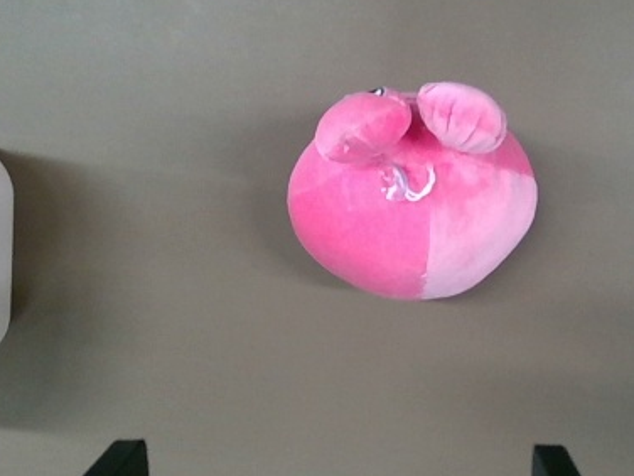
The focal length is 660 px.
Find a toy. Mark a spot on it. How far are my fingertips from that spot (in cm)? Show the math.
Where the fingertips would meet: at (347, 461), depth: about 16.4 cm
Toy: at (413, 186), depth: about 41.6 cm
Ahead = object depth - fingertip depth = 41.6 - 16.4 = 25.2 cm
Right of the fingertips: about 2.6 cm
Down from the fingertips: about -8.3 cm
Straight-line distance = sqrt(ahead^2 + right^2 + down^2) = sqrt(25.2^2 + 2.6^2 + (-8.3)^2) = 26.7 cm
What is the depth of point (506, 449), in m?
0.602
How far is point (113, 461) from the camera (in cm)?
13.7
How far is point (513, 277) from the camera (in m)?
0.577
